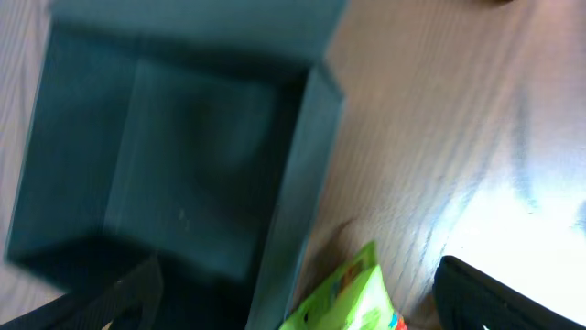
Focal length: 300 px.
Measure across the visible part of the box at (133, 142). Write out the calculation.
True size ≈ 21.2 cm
Edge pixels: (31, 124), (323, 178)
Size in pixels = √((323 - 31)² + (178 - 124)²) = 297 px
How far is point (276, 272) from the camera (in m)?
0.177
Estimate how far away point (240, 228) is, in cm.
24.4
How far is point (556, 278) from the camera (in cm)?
18.1
